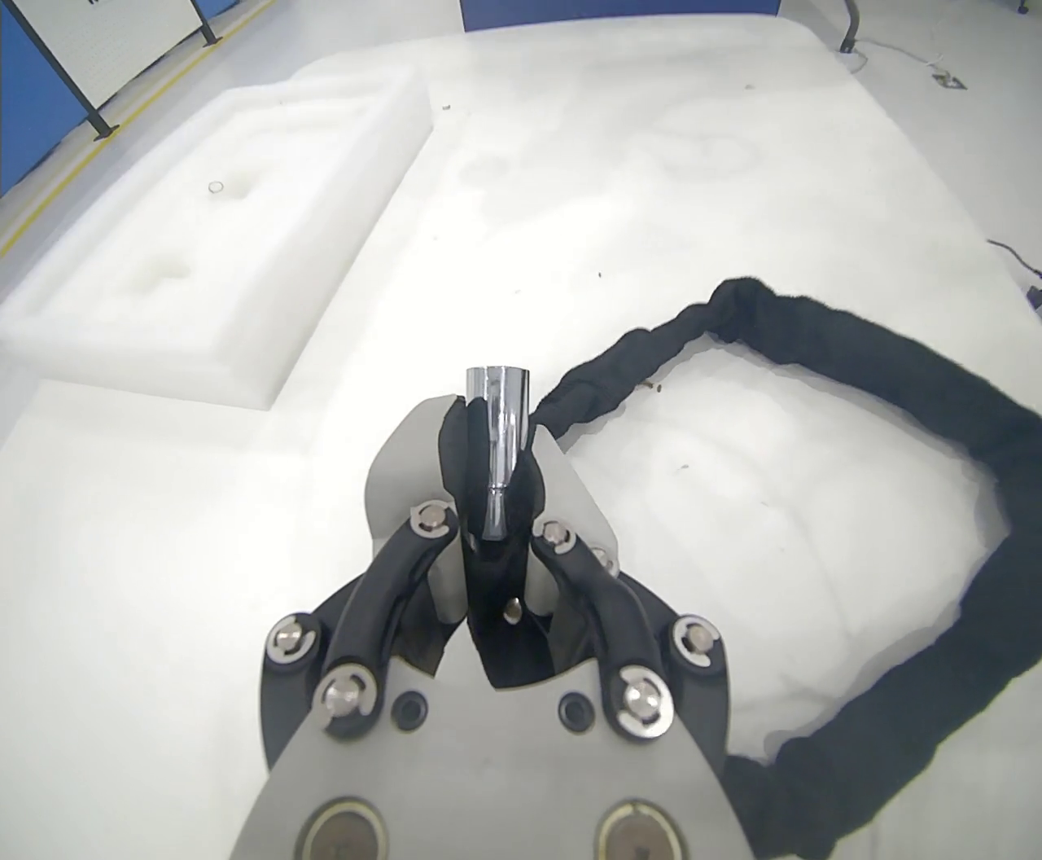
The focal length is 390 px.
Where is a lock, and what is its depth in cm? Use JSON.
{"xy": [499, 415], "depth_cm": 11.1}
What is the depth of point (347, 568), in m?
0.156
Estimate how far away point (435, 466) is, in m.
0.100
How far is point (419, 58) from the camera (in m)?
0.418
